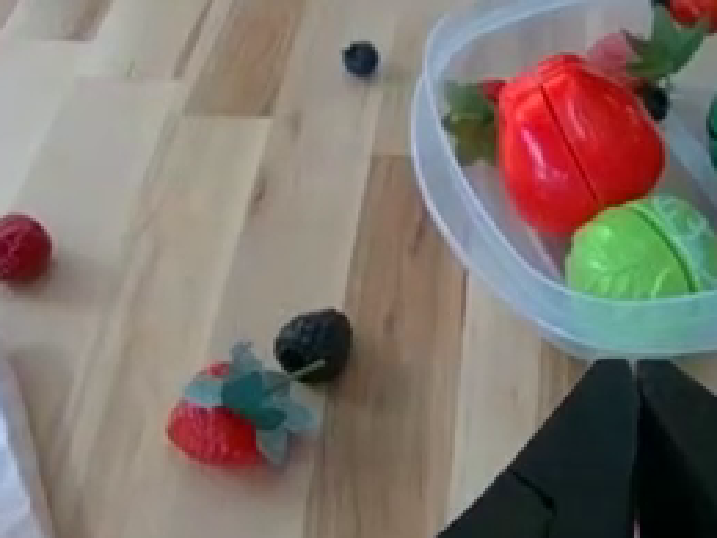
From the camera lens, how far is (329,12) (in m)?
0.434

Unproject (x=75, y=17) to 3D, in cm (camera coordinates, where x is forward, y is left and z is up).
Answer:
(45.2, 12.7, 11.7)

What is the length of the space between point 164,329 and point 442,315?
9.7 centimetres

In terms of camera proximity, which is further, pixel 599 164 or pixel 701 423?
pixel 599 164

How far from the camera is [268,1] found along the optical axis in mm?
444

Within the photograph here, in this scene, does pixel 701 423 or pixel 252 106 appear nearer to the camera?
pixel 701 423

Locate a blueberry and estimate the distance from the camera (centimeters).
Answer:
(357, 59), 40.3 centimeters

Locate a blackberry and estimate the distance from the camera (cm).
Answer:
(312, 343), 30.6 cm

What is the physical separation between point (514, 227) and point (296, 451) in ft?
0.381

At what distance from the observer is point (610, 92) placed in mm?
302

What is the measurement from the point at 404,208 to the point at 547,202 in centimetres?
7.2

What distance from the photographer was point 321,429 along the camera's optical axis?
0.997ft

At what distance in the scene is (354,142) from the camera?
1.250ft

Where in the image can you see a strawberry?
(230,417)

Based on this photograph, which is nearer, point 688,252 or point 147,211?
point 688,252

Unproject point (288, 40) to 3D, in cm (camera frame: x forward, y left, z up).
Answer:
(42.6, 3.0, 10.5)

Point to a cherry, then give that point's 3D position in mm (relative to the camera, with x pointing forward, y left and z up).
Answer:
(12, 244), at (350, 118, 9)

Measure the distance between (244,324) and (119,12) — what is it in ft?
0.638

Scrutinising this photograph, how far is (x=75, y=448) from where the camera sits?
31.5cm

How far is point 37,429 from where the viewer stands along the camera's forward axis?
0.321 metres

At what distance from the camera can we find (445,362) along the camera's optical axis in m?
0.311
